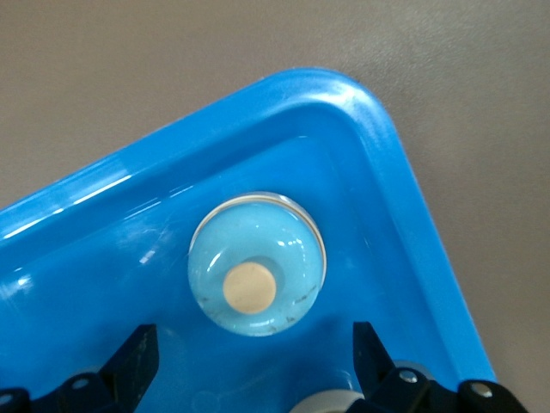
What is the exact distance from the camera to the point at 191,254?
0.462 ft

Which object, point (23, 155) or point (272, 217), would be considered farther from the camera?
point (23, 155)

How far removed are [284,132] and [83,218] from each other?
9.7 centimetres

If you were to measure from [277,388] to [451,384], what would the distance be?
85mm

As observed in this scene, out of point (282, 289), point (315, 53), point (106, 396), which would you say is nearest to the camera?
point (106, 396)

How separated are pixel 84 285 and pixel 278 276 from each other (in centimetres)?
10.9

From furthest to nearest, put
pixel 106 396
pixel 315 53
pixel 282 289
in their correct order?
pixel 315 53 → pixel 282 289 → pixel 106 396

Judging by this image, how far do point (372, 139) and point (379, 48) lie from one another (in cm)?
5.5

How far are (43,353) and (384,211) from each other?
0.625ft

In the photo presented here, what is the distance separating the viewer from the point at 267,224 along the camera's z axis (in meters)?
0.130

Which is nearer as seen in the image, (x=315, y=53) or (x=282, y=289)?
(x=282, y=289)

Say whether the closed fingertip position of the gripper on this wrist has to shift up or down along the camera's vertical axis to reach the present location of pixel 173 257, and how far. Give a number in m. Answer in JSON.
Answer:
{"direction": "up", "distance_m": 0.035}

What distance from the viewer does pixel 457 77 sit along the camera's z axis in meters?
0.152

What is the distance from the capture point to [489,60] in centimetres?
15.1

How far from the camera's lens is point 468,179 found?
15.8 centimetres

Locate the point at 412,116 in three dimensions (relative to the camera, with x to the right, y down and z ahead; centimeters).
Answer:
(6.4, -4.3, 15.5)

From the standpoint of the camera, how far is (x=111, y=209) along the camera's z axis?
15.0 centimetres

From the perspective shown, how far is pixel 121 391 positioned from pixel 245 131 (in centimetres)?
10.4

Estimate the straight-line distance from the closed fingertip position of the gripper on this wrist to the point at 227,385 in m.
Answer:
0.041

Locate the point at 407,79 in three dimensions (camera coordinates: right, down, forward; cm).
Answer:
(6.0, -5.9, 15.3)

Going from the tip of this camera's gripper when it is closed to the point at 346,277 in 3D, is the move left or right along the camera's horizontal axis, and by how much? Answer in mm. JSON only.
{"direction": "right", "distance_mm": 45}

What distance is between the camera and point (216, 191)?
0.162m

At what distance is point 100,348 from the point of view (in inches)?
6.92

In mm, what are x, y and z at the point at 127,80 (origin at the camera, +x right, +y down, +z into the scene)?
(-71, -61, 158)

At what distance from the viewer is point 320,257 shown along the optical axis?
0.463ft

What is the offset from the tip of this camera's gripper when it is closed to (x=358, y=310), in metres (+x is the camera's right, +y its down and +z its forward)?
(0.052, -0.008, 0.004)

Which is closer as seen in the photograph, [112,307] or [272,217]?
[272,217]
